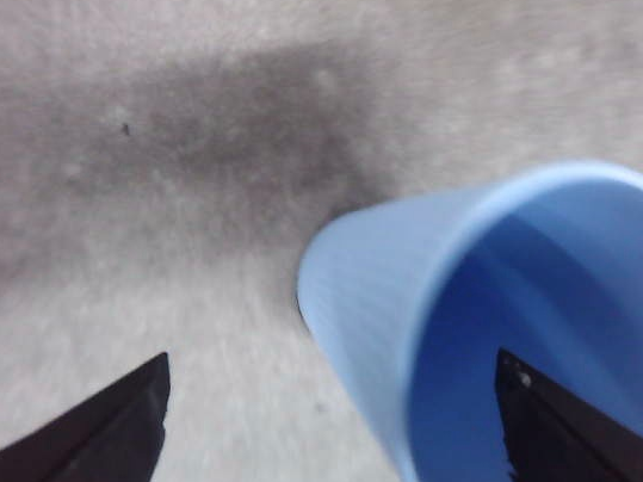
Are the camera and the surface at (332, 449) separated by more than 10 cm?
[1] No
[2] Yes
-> 2
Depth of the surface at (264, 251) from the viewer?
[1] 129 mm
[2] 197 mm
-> 2
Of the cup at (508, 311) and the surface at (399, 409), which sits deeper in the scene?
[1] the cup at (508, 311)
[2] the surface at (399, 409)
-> 1
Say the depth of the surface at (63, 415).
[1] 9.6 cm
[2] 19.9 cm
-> 1
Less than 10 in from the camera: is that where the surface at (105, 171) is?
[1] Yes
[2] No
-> 1
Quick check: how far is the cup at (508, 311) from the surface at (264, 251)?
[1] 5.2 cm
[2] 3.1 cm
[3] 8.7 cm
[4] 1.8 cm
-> 3
